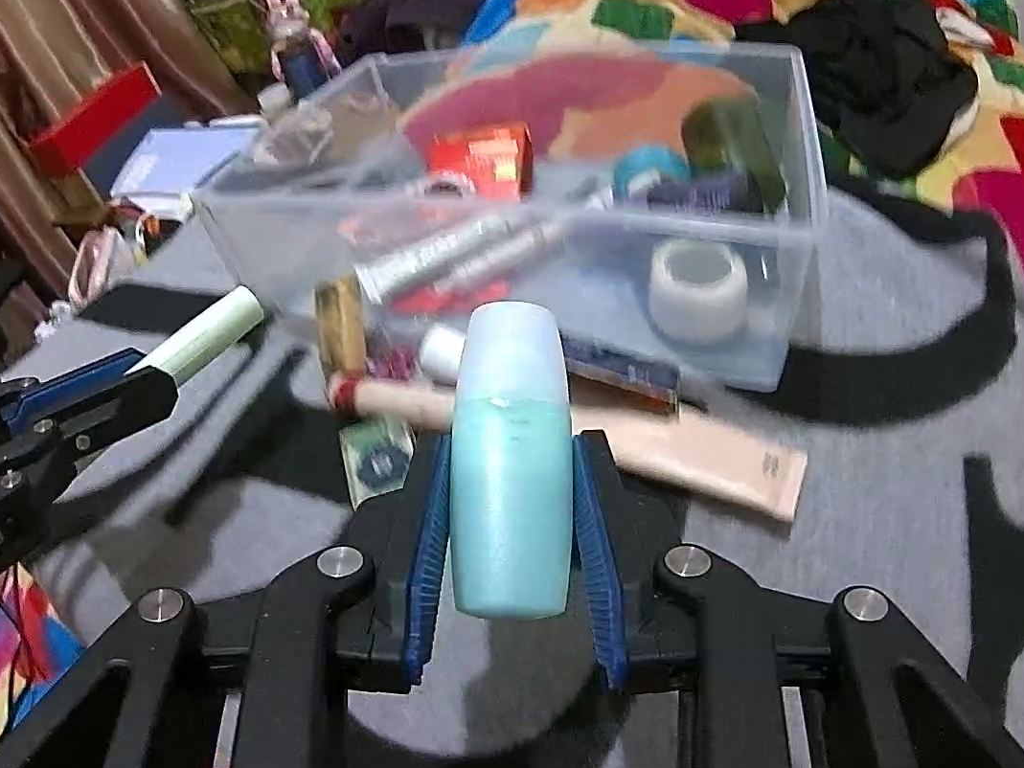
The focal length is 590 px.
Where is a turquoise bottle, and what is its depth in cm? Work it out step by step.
Location: (511, 484)
Edges: (451, 460), (573, 460)
Span in pixels = 573 - 451 = 122 px
Real span ≈ 2.4 cm
Depth = focal length × real span / span in pixels = 590 × 2.4 / 122 = 11.6 cm
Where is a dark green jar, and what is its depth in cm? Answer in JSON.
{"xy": [733, 133], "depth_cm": 25.2}
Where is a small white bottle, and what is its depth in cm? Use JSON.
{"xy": [443, 350], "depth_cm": 22.1}
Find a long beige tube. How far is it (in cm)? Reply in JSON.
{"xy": [707, 448], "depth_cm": 17.9}
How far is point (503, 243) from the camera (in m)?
0.197
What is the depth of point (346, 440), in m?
0.203
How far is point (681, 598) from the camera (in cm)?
7.1
